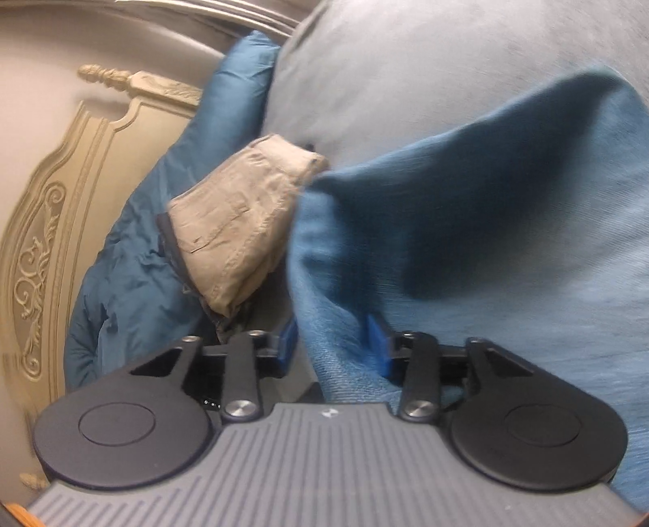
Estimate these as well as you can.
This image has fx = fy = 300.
Question: Which object, point (131, 375) or point (94, 249), has more distance to the camera?
Answer: point (94, 249)

Question: What's the distance from my viewpoint to point (216, 333)?
Answer: approximately 53.1 centimetres

Question: Is point (340, 18) more remote from the camera than point (395, 118)? (yes/no)
Answer: yes

Question: Quick check: how far is point (216, 333) from point (340, 18)?
Answer: approximately 66.6 centimetres

Question: Need depth of point (422, 356) from the camera.
Answer: approximately 8.3 centimetres

Question: Distance of point (150, 108) from the lens?
Answer: approximately 101.9 centimetres

Question: What distance is there between point (422, 356) and point (150, 108)?
Answer: approximately 138.7 centimetres

